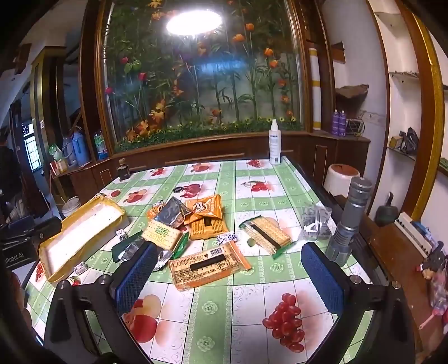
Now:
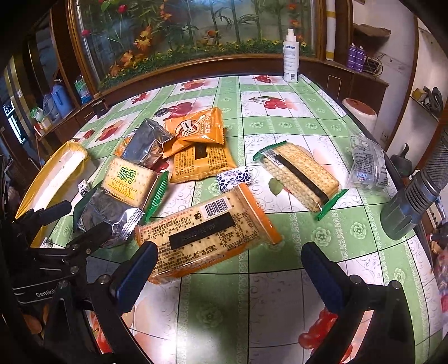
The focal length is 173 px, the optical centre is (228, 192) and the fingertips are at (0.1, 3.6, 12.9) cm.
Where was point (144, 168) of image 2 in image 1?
[174, 229]
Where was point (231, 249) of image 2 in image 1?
[223, 271]
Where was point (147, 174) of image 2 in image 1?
[176, 232]
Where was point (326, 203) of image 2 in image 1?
[279, 250]
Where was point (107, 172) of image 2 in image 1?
[144, 227]
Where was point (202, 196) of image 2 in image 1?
[208, 247]
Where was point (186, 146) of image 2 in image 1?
[199, 218]
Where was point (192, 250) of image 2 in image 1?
[202, 271]
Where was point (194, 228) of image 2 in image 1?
[204, 261]
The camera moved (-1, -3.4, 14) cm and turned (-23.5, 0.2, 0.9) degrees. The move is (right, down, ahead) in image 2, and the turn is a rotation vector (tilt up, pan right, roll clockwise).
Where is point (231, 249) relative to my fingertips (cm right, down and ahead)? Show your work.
In image 1: (223, 271)
Lens distortion: too large to triangulate
Depth ≈ 13.4 cm
Right of the camera ≈ 0.2 cm
Down from the camera ≈ 4.6 cm
From the fingertips = (right, down, depth) − fingertips = (0.2, 4.6, 13.4) − (0.1, 3.6, 12.9) = (0.1, 1.0, 0.5) cm
Would closing now pinch that exact spot? maybe
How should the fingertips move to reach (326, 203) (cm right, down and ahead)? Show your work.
In image 1: (279, 250)
Lens distortion: too large to triangulate
Depth ≈ 14.9 cm
Right of the camera ≈ 9.6 cm
Down from the camera ≈ 1.1 cm
From the fingertips = (right, down, depth) − fingertips = (9.6, 1.1, 14.9) − (0.1, 3.6, 12.9) = (9.5, -2.5, 2.0) cm
Would closing now pinch that exact spot? no
